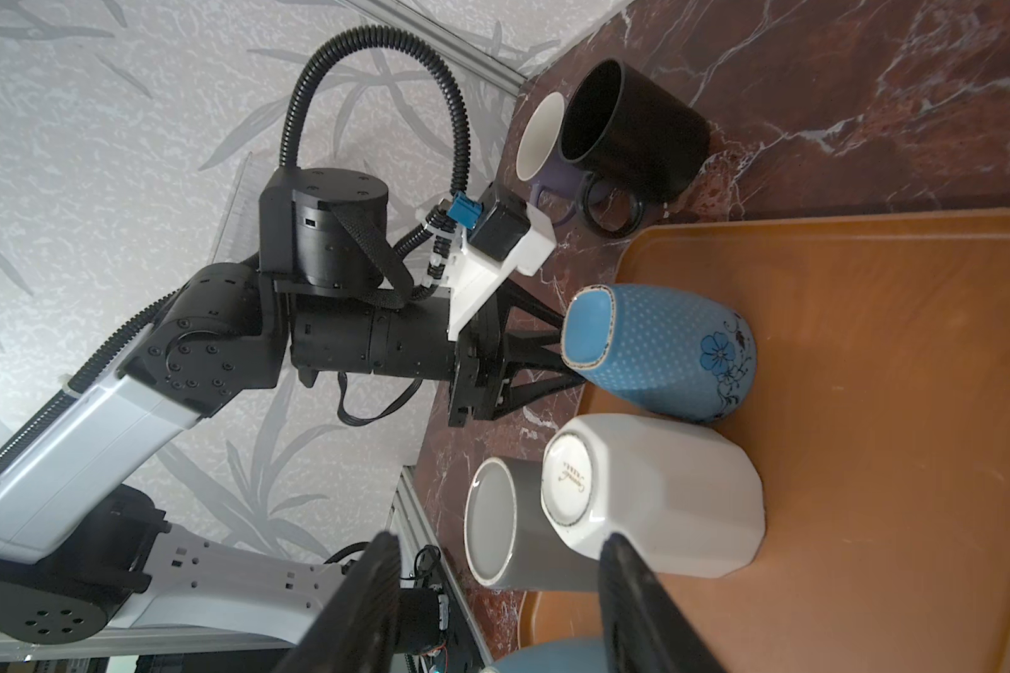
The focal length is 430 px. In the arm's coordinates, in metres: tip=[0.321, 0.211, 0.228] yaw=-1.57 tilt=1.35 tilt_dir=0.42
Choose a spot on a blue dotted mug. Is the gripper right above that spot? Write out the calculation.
Blue dotted mug: at (657, 345)
Going straight down, the gripper lands at: (929, 588)
Error right in the image ≈ -0.043 m
Error up in the image ≈ 0.113 m
Image right, in the arm's axes = (cos(yaw), sin(yaw)) = (cos(-1.57), sin(-1.57)) = (0.001, -1.000)
Image up, in the arm's axes = (-sin(yaw), cos(yaw)) = (1.000, 0.001)
Move = error right * image right + error up * image up = -0.043 * (0.001, -1.000) + 0.113 * (1.000, 0.001) = (0.113, 0.043) m
Goal = tip + move = (0.321, 0.211) + (0.113, 0.043) = (0.434, 0.254) m
Length of the move = sqrt(0.113^2 + 0.043^2) = 0.121 m
Lined up (within 0.02 m)? 0.121 >= 0.02, so no
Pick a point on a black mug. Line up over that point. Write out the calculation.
Black mug: at (632, 135)
Going straight down, the gripper lands at: (929, 588)
Error right in the image ≈ -0.020 m
Error up in the image ≈ 0.279 m
Image right, in the arm's axes = (cos(yaw), sin(yaw)) = (cos(-1.57), sin(-1.57)) = (0.001, -1.000)
Image up, in the arm's axes = (-sin(yaw), cos(yaw)) = (1.000, 0.001)
Move = error right * image right + error up * image up = -0.020 * (0.001, -1.000) + 0.279 * (1.000, 0.001) = (0.279, 0.020) m
Goal = tip + move = (0.321, 0.211) + (0.279, 0.020) = (0.600, 0.231) m
Length of the move = sqrt(0.279^2 + 0.020^2) = 0.280 m
Lined up before moving (within 0.02 m)? 0.280 >= 0.02, so no
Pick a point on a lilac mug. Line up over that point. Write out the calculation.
Lilac mug: at (553, 176)
Going straight down, the gripper lands at: (929, 588)
Error right in the image ≈ -0.116 m
Error up in the image ≈ 0.340 m
Image right, in the arm's axes = (cos(yaw), sin(yaw)) = (cos(-1.57), sin(-1.57)) = (0.001, -1.000)
Image up, in the arm's axes = (-sin(yaw), cos(yaw)) = (1.000, 0.001)
Move = error right * image right + error up * image up = -0.116 * (0.001, -1.000) + 0.340 * (1.000, 0.001) = (0.340, 0.116) m
Goal = tip + move = (0.321, 0.211) + (0.340, 0.116) = (0.661, 0.327) m
Length of the move = sqrt(0.340^2 + 0.116^2) = 0.359 m
Lined up before moving (within 0.02 m)? 0.359 >= 0.02, so no
